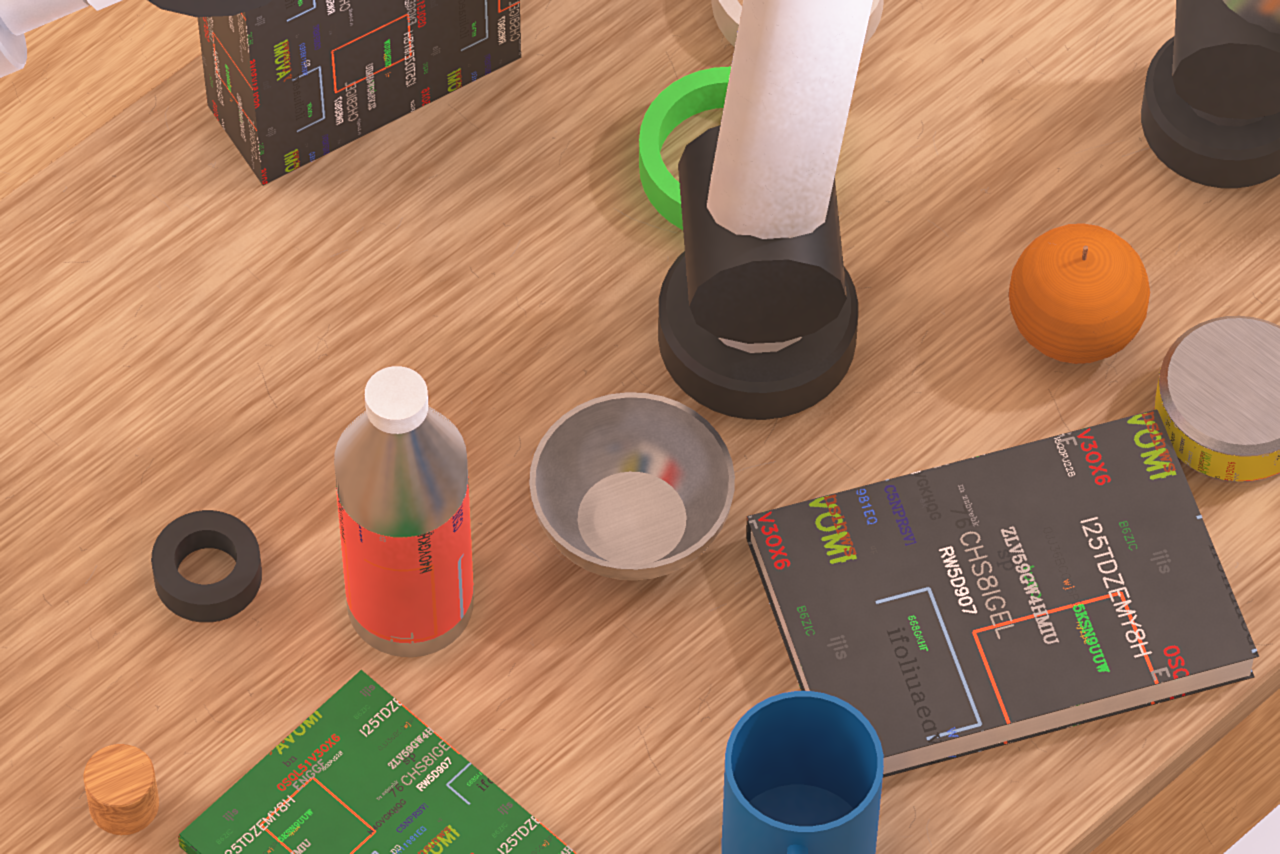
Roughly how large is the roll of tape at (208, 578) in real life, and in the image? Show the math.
Real size ≈ 5.9 cm
Opposite edges: (198, 511), (215, 621)
Size in pixels = √((215 - 198)² + (621 - 511)²) = 111 px
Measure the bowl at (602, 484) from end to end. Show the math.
Real size ≈ 10.4 cm
Opposite edges: (530, 480), (733, 492)
Size in pixels = √((733 - 530)² + (492 - 480)²) = 203 px
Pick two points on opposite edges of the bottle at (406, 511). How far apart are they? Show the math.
Real size ≈ 6.4 cm
Opposite edges: (339, 517), (469, 506)
Size in pixels = √((469 - 339)² + (517 - 506)²) = 130 px
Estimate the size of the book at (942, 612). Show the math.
Real size ≈ 22.6 cm
Opposite edges: (788, 654), (1211, 540)
Size in pixels = √((1211 - 788)² + (654 - 540)²) = 438 px
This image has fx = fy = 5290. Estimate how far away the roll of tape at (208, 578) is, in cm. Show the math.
Depth = focal length · real size / size in pixels = 5290 · 5.9 / 111 = 281.2 cm
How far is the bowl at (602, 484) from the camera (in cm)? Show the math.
Depth = focal length · real size / size in pixels = 5290 · 10.4 / 203 = 271.0 cm
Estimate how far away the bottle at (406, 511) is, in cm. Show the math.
Depth = focal length · real size / size in pixels = 5290 · 6.4 / 130 = 260.4 cm
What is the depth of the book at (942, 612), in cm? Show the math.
Depth = focal length · real size / size in pixels = 5290 · 22.6 / 438 = 273.0 cm
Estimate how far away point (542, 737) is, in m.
2.664
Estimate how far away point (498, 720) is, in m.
2.669
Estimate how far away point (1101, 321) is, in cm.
273.0
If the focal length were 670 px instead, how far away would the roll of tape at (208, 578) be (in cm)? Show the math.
Depth = focal length · real size / size in pixels = 670 · 5.9 / 111 = 35.6 cm
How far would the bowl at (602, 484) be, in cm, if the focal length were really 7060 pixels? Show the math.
Depth = focal length · real size / size in pixels = 7060 · 10.4 / 203 = 361.7 cm
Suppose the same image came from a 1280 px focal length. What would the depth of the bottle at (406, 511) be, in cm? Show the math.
Depth = focal length · real size / size in pixels = 1280 · 6.4 / 130 = 63.0 cm
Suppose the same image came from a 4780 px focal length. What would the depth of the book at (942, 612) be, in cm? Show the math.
Depth = focal length · real size / size in pixels = 4780 · 22.6 / 438 = 246.6 cm
